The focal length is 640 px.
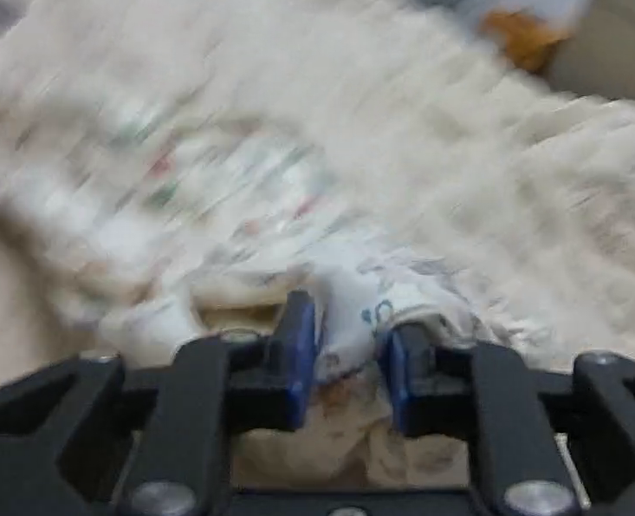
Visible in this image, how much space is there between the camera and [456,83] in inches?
43.54

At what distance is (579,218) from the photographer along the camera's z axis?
67.0 centimetres

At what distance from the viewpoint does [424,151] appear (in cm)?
67.5

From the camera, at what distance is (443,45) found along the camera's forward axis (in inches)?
49.13

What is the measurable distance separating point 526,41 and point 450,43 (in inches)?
23.82

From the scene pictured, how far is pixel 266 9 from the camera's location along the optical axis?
3.624 ft

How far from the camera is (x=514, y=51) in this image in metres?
1.76

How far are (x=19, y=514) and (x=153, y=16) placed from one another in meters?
0.98

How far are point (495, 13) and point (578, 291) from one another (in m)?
1.45

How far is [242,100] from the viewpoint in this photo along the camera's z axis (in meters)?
0.80

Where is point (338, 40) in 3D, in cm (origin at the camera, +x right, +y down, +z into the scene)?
(3.5, -37.9, 108.6)

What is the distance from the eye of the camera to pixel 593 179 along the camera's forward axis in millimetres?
692

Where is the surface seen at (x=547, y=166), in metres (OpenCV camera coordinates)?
(0.263, -0.100, 0.699)

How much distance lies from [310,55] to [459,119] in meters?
0.25

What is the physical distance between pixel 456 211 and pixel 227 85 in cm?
38.3

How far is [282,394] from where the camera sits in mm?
90

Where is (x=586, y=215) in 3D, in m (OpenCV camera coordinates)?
(0.297, -0.041, 0.674)

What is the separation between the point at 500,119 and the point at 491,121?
0.046 ft
